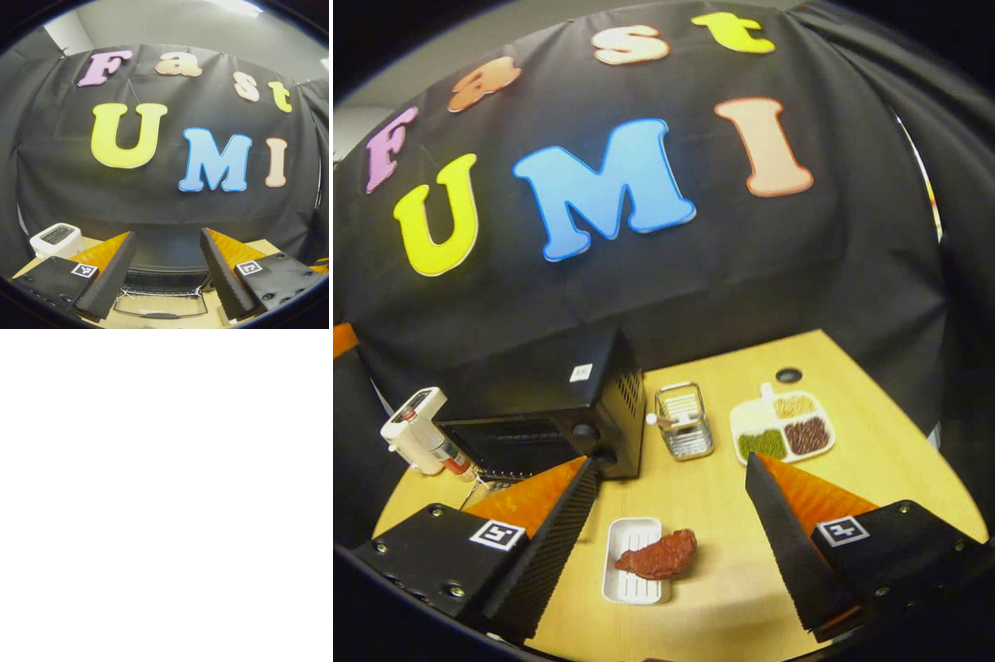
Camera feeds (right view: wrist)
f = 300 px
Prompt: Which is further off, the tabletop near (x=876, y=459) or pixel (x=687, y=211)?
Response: Pixel (x=687, y=211).

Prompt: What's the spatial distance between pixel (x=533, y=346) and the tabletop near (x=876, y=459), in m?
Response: 0.677 m.

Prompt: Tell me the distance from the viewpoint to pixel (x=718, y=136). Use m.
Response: 0.496 m.

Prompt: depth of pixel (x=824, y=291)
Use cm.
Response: 62.6 cm.

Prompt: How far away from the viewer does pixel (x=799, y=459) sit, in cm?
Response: 35.3 cm.

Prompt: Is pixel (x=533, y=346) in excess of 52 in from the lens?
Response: No.

